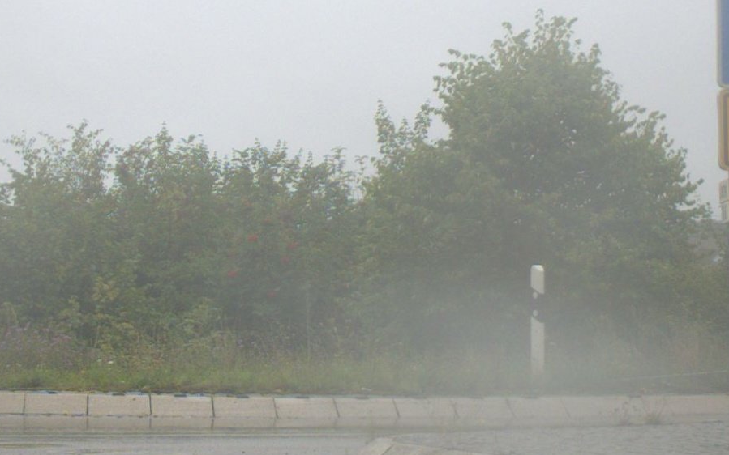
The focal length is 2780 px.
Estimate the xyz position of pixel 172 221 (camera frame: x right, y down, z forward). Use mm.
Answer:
(-2571, -83, 37058)

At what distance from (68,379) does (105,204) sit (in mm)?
8454

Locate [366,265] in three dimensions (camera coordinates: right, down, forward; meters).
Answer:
(0.03, 0.52, 38.59)

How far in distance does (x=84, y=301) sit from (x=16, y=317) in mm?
826

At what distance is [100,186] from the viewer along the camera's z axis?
38.0 m

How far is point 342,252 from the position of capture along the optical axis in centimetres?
3532

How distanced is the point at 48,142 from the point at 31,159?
38cm

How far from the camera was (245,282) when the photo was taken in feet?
115

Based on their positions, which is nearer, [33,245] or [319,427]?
[319,427]

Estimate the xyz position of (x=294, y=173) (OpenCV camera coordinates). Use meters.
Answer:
(-1.03, -0.79, 41.00)

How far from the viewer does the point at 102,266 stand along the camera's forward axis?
31168 millimetres

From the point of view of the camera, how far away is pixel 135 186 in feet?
127

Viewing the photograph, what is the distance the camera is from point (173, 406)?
73.7 ft

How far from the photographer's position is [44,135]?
3805cm

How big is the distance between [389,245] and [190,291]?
5310mm

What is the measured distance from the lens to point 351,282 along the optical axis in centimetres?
3510

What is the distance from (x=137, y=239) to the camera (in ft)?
122

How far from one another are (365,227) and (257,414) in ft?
54.4

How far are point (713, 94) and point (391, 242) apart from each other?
1628cm
